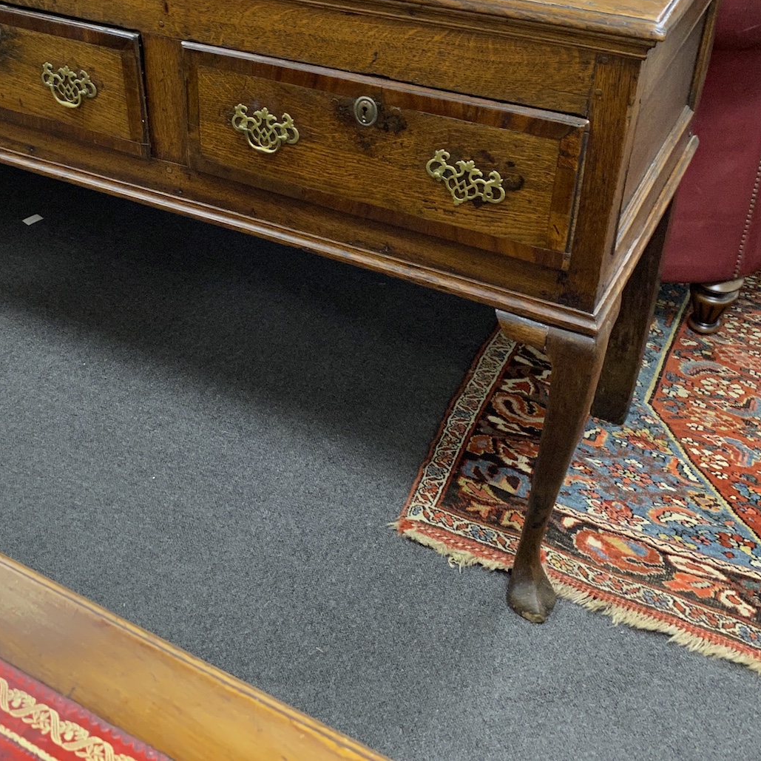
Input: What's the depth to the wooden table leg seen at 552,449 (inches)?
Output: Close to 86.1 in.
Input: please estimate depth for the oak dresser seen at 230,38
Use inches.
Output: It's roughly 82.5 in from the lens.
